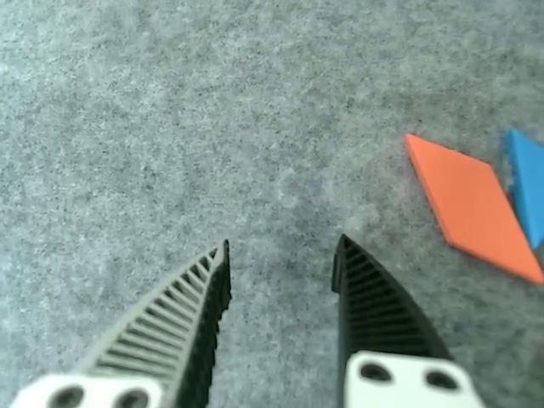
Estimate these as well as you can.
The Euclidean distance from the point at (x=535, y=28) to the worktop at pixel (x=171, y=101) measures 172 mm.
From the point at (x=172, y=53) to the point at (x=357, y=104) it is 96 mm.
The distance from the camera to the worktop at pixel (x=171, y=101) is 189 mm.
From where the picture was taken, the point at (x=172, y=53) is about 194 mm away.
The depth of the point at (x=435, y=316) is 154 mm.
The segment joining the point at (x=422, y=186) and the point at (x=541, y=54) has a length of 82 mm.
The point at (x=387, y=291) appears at a camera distance of 108 mm.
In camera coordinates, the point at (x=541, y=54) has a depth of 171 mm.
